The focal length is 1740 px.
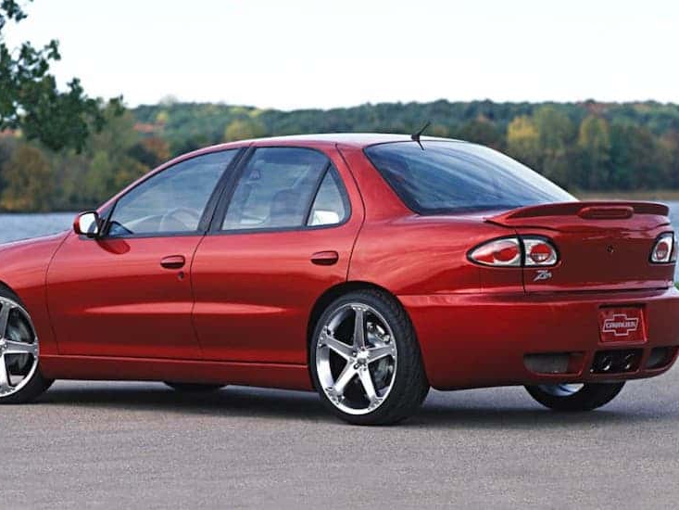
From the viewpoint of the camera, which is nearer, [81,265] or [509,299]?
[509,299]

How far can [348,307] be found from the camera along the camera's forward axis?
883cm

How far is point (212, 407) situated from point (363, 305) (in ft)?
5.70

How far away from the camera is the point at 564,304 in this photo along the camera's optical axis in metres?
8.51

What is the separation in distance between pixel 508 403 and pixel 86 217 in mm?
2703

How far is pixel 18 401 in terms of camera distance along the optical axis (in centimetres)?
1028

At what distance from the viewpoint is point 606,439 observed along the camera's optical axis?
840cm

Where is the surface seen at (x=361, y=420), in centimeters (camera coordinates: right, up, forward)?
(11, -84, 885)

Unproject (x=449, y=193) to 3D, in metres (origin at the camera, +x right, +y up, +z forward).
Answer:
(0.58, 0.32, 9.10)

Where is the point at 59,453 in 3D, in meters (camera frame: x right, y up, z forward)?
(-1.29, -0.92, 7.98)

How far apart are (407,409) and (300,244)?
41.0 inches

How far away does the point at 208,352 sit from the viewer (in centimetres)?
949

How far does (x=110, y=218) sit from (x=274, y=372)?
1.55 m

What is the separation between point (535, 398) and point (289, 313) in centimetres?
174

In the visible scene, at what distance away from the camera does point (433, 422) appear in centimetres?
917

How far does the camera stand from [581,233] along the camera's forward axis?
8643 mm

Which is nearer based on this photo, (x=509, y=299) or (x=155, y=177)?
(x=509, y=299)

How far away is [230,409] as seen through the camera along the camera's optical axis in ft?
32.8

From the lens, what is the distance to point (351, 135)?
31.8 ft

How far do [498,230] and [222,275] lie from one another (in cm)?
167
